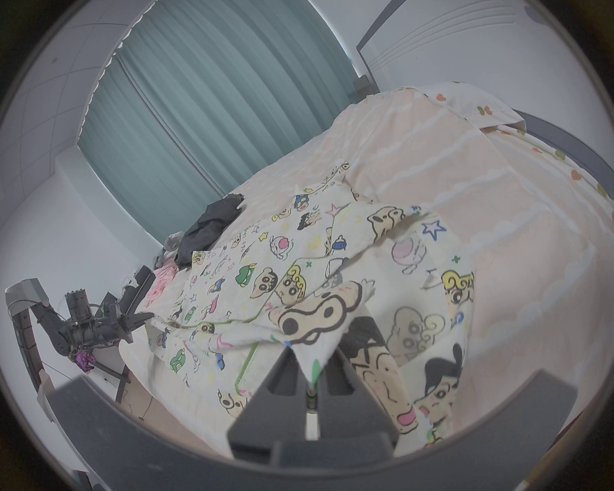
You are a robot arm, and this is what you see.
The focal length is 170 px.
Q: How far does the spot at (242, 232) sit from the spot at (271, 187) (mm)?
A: Straight line: 311 mm.
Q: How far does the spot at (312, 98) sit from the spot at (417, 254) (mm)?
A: Straight line: 1607 mm.
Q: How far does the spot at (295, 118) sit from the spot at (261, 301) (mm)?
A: Straight line: 1559 mm.
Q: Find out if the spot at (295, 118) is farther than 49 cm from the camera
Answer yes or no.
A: Yes
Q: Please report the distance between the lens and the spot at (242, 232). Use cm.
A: It's roughly 39.6 cm from the lens.
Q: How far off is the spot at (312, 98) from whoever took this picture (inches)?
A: About 44.5 in from the camera.
